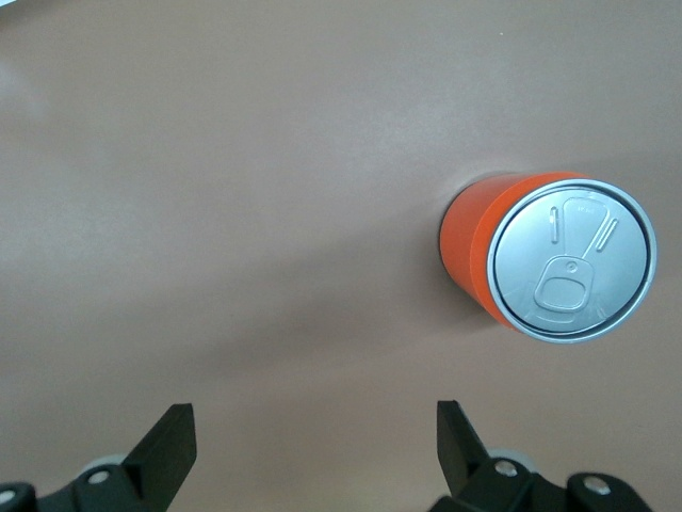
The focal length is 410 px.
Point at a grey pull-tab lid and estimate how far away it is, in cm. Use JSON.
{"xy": [571, 256], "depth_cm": 41.1}
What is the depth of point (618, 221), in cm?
40.4
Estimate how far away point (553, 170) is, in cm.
56.5
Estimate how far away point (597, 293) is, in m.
0.42
